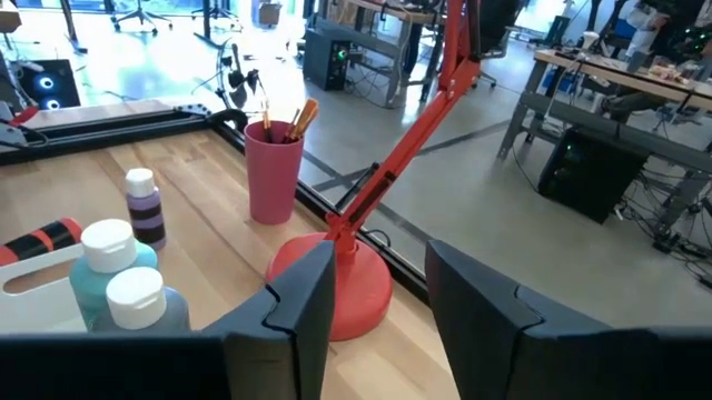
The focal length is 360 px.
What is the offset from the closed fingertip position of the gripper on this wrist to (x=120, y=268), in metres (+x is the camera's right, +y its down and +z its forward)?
(-0.156, 0.026, 0.114)

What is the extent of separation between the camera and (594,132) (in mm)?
2213

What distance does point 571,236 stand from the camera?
2.141m

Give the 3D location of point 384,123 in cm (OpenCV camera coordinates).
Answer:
(26.5, -63.6, 317.9)

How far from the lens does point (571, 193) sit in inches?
93.48

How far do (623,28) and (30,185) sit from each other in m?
3.842

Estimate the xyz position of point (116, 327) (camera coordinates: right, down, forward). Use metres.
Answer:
(-0.129, 0.071, 0.195)

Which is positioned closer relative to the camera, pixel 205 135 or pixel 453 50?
pixel 453 50

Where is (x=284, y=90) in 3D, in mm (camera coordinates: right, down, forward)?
(-664, -1007, 3442)

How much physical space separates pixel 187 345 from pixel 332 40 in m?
3.580

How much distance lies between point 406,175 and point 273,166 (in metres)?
2.050

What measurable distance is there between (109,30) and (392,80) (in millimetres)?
3369

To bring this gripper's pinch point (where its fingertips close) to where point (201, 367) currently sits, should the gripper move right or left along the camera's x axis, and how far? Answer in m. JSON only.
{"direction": "left", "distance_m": 0.025}

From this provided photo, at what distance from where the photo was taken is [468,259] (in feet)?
0.298

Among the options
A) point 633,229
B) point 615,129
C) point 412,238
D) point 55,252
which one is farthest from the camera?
point 633,229

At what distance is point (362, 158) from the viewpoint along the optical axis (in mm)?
2575

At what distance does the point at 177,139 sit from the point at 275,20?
16.428 feet

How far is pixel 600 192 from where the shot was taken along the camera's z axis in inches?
88.95

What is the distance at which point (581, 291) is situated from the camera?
1759 millimetres

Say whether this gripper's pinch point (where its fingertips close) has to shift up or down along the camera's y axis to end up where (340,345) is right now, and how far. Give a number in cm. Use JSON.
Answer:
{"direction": "down", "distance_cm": 13.5}

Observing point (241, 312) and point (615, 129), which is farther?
point (615, 129)

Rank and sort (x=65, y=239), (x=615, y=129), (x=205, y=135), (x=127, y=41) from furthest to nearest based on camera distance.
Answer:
(x=127, y=41), (x=615, y=129), (x=205, y=135), (x=65, y=239)

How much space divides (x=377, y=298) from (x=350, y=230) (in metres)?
0.080

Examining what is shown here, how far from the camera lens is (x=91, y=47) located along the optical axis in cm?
355.6

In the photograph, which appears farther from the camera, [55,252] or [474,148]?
[474,148]

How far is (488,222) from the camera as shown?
2.130m

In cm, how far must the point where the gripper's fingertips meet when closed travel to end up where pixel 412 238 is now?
182.6
